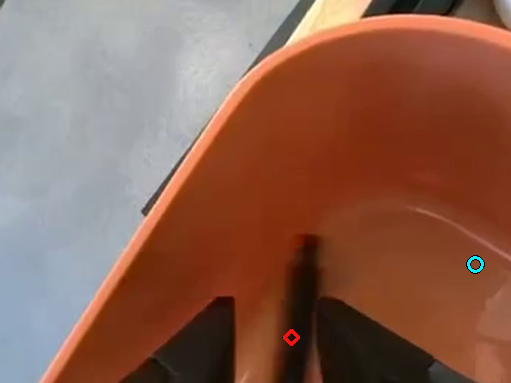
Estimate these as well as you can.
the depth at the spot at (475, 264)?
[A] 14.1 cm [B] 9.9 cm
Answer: A
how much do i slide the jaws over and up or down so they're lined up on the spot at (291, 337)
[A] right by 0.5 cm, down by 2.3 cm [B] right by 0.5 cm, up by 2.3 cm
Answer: A
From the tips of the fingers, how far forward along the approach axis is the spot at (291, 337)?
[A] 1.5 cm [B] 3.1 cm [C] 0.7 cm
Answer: B
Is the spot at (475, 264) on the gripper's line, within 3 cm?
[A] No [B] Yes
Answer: A
